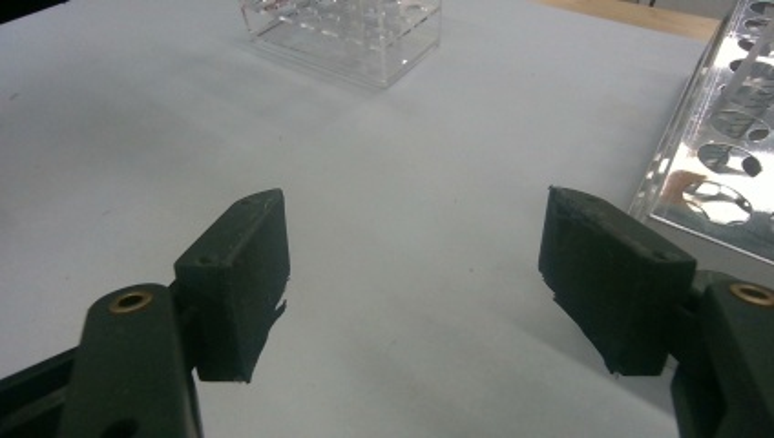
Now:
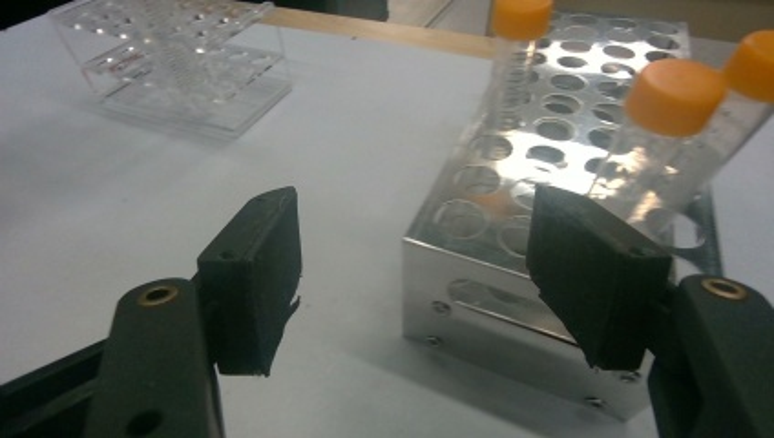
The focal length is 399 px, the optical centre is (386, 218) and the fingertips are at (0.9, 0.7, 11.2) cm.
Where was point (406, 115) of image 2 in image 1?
[565, 85]
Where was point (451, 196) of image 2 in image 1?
[697, 174]
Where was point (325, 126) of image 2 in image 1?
[479, 86]
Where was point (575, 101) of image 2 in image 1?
out of view
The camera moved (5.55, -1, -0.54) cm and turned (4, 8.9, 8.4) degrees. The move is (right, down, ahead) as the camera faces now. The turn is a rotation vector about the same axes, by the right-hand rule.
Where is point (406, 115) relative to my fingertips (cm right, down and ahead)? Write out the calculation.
Same point in image 1: (565, 85)
Lens distortion: small
Corrected for the turn = (565, 85) rotated by (-4, -8.9, -8.4) degrees = (475, 103)
Shift in x = 475 - 406 = 69 px
Pixels from centre = 475 - 386 = 89 px
Depth = (focal length * move right - pixels from centre * move ahead) / shift = (399 * 5.55 - 89 * (-0.54)) / 69 = (2214.45 - (-48.06)) / 69 = 2262.51 / 69 = 32.8 cm
Right of the camera = (x - centre x) * depth / focal length = (406 - 386) * 32.8 / 399 = 1.6 cm
Down from the camera = (y - centre y) * depth / focal length = (115 - 218) * 32.8 / 399 = -8.5 cm
From the fingertips = (right, down, depth) - fingertips = (1.6, -8.5, 32.8) - (0.9, 0.7, 11.2) = (0.7, -9.2, 21.6) cm
Between the fingers? no
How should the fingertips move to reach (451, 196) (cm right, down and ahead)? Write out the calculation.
Same point in image 1: (697, 174)
Lens distortion: small
Corrected for the turn = (697, 174) rotated by (-4, -8.9, -8.4) degrees = (599, 169)
Shift in x = 599 - 451 = 148 px
Pixels from centre = 599 - 386 = 213 px
Depth = (focal length * move right - pixels from centre * move ahead) / shift = (399 * 5.55 - 213 * (-0.54)) / 148 = (2214.45 - (-115.02)) / 148 = 2329.47 / 148 = 15.7 cm
Right of the camera = (x - centre x) * depth / focal length = (451 - 386) * 15.7 / 399 = 2.6 cm
Down from the camera = (y - centre y) * depth / focal length = (196 - 218) * 15.7 / 399 = -0.9 cm
From the fingertips = (right, down, depth) - fingertips = (2.6, -0.9, 15.7) - (0.9, 0.7, 11.2) = (1.7, -1.6, 4.5) cm
Between the fingers? no
